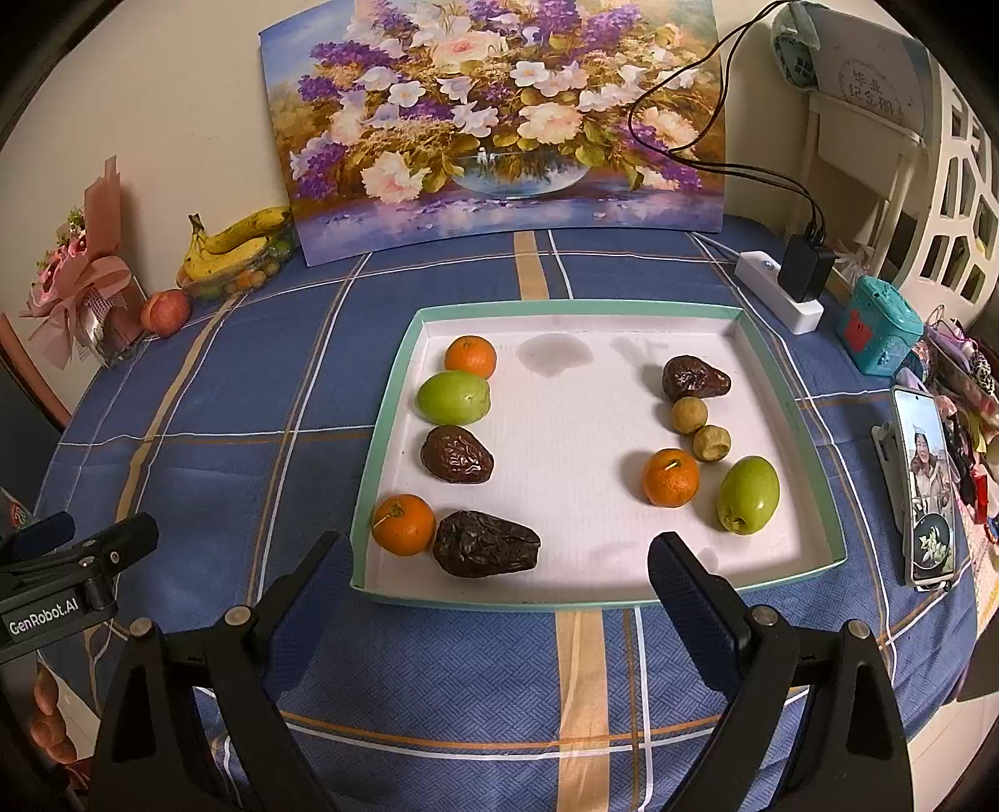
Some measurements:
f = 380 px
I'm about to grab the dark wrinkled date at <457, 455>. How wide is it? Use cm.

4.4 cm

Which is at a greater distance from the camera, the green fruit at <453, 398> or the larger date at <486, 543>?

The green fruit

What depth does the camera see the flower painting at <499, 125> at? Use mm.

345 mm

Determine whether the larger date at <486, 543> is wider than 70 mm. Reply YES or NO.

NO

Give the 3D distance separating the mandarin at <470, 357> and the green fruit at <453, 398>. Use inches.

1.5 in

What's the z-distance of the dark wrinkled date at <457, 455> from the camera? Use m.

0.220 m

